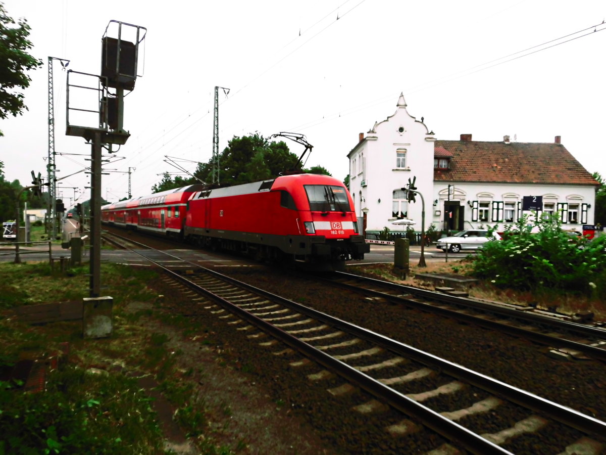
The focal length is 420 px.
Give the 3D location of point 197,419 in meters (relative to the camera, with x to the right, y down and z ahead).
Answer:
(-0.97, 1.77, 3.84)

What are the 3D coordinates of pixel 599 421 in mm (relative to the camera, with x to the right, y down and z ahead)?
(2500, 1635, 3518)

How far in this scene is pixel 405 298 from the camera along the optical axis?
9.30 metres

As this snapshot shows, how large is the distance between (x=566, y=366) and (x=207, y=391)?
4.38 meters

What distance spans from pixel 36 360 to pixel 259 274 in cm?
874

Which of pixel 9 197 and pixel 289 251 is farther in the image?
pixel 9 197

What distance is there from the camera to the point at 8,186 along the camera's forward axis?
57.6 m

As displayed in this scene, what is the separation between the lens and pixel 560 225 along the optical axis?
11695mm

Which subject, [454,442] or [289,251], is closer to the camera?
[454,442]

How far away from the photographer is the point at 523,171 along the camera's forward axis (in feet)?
117

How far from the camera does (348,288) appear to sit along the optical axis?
1064 cm

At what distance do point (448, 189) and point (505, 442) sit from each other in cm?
3214

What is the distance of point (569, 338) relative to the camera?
635 centimetres

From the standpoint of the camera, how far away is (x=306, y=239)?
1200 cm

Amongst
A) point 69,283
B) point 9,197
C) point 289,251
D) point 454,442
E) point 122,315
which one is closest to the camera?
point 454,442

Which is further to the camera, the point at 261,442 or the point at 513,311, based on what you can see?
the point at 513,311

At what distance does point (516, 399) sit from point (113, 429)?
12.2 ft

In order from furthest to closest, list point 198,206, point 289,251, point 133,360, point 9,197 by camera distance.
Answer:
point 9,197, point 198,206, point 289,251, point 133,360

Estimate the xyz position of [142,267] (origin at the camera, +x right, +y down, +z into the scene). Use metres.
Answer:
(-5.55, 1.39, 14.41)

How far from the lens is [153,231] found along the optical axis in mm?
31984

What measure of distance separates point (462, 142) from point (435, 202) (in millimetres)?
7606

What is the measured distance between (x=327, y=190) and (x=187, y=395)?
31.0ft

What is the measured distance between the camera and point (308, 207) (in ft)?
40.5
